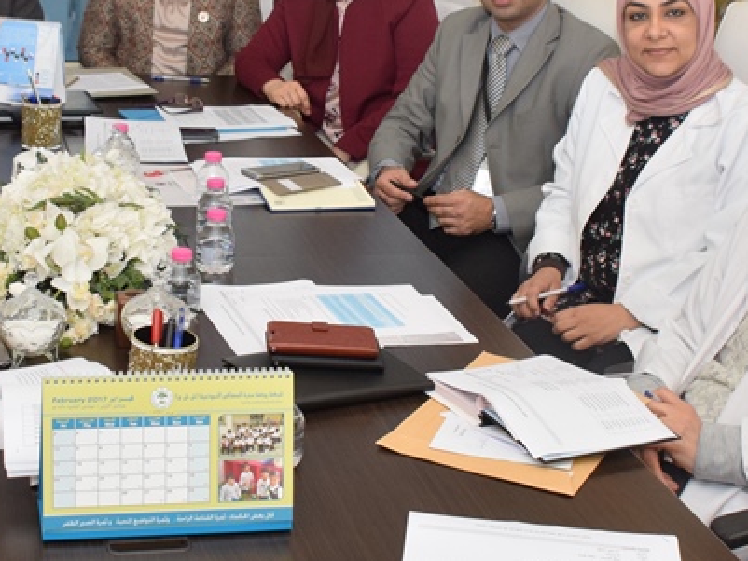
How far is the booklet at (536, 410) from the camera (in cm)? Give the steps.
Opposite edges: (429, 376), (675, 436)
Real size ≈ 32.8 cm
Apparent size = √((675 - 429)² + (436 - 376)²) = 253 px
Focal length ≈ 1430 px
Distance from the camera = focal length · real size / apparent size = 1430 · 32.8 / 253 = 185.4 cm
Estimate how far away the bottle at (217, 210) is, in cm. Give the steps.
Opposite edges: (224, 175), (202, 238)
Real size ≈ 11.7 cm
Apparent size = √((224 - 202)² + (238 - 175)²) = 67 px
Distance from the camera = focal length · real size / apparent size = 1430 · 11.7 / 67 = 249.7 cm
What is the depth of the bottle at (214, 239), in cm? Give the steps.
Opposite edges: (214, 206), (216, 281)
Real size ≈ 12.6 cm
Apparent size = √((216 - 214)² + (281 - 206)²) = 75 px
Distance from the camera = focal length · real size / apparent size = 1430 · 12.6 / 75 = 240.2 cm
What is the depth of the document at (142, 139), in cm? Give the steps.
Opposite edges: (84, 138), (184, 144)
Real size ≈ 21.8 cm
Apparent size = √((184 - 84)² + (144 - 138)²) = 100 px
Distance from the camera = focal length · real size / apparent size = 1430 · 21.8 / 100 = 311.7 cm
